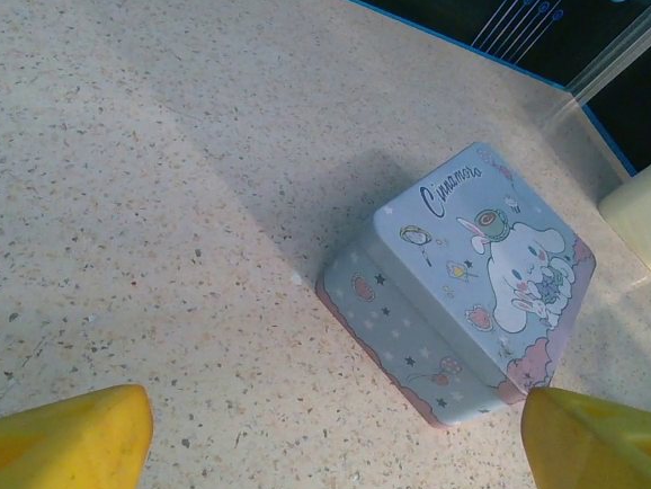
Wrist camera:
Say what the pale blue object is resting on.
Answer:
It is resting on a pale speckled surface.
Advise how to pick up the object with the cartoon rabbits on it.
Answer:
Grip it gently by its opposite sides, keeping it level so that the lid doesn't come off.
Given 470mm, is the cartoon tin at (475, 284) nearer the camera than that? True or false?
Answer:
true
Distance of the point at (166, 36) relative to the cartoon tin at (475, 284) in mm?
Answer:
309mm
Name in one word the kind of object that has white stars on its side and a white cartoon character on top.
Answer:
Tin
